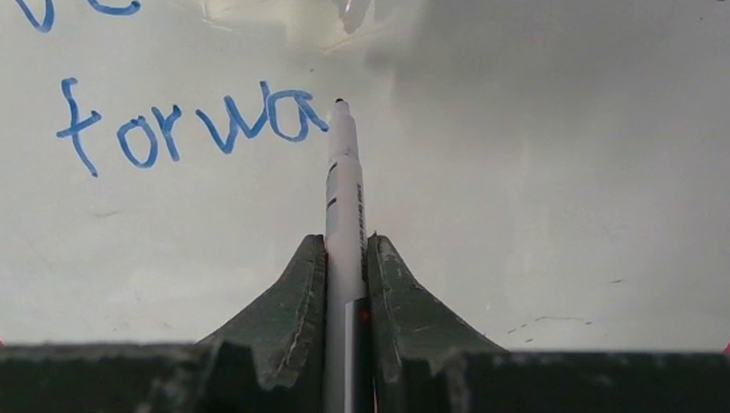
Q: Along the viewing direction, how far away is the surface at (529, 310)?
A: About 29.5 centimetres
Q: Please tell me the depth of the surface at (601, 87) as seen from the camera.
A: About 20.7 centimetres
Q: Report the depth value at the surface at (468, 46).
A: About 19.7 centimetres
Q: Does the surface at (235, 210) lie beyond 10 centimetres of the camera? Write 1 for yes and 0 for no.
A: 1
Q: What's the camera depth reading for the surface at (361, 220)?
A: About 14.3 centimetres
Q: quick q: the surface at (621, 252) under 10 centimetres from the cam? Write 1 for yes and 0 for no.
A: 0
